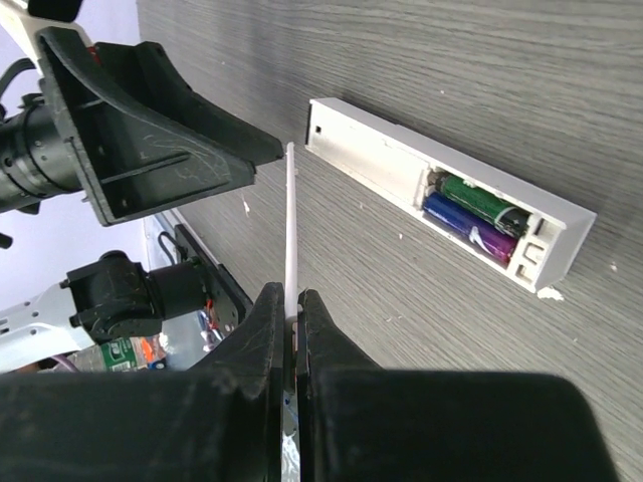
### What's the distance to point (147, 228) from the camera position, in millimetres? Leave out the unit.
768

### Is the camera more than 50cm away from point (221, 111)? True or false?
False.

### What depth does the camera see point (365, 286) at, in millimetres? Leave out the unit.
278

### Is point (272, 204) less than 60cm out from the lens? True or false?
True.

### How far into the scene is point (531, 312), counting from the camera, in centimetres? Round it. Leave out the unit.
19

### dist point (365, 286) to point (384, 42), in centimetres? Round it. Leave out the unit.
14

